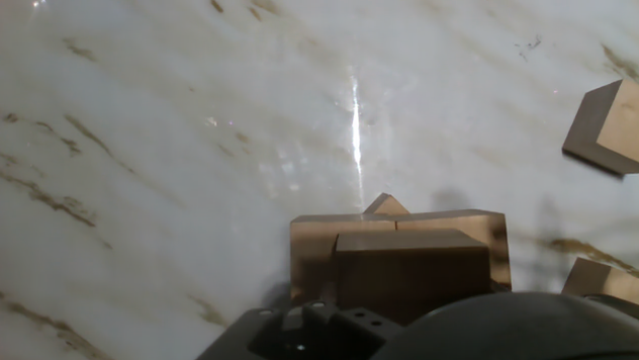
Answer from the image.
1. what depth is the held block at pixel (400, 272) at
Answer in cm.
18.8 cm
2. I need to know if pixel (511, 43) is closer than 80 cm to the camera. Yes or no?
yes
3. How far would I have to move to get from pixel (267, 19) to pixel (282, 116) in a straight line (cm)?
7.9 cm
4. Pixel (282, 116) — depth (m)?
0.368 m
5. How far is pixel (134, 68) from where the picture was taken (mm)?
373 mm
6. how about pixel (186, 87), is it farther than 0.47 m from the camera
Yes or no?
no
